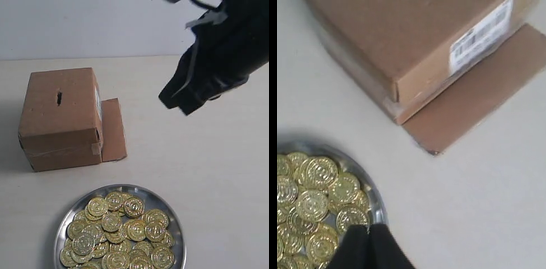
Prompt: lateral offset of the coins seen at x=280, y=224 from the gripper fingers? Use a full sentence.
Response: The side offset from the fingertips to the coins seen at x=280, y=224 works out to 9 centimeters to the left.

Prompt: By how much should the gripper move forward to bring its tips level with the white label seen at x=480, y=37? Use a full sentence.
Response: Moving straight along its axis, the tool tip reaches the level of the white label seen at x=480, y=37 after 23 centimeters.

Prompt: Which way, and how far, should the hand shift sideways to be centered on the white label seen at x=480, y=37? Use a full sentence.
Response: The side offset from the fingertips to the white label seen at x=480, y=37 works out to 11 centimeters to the right.

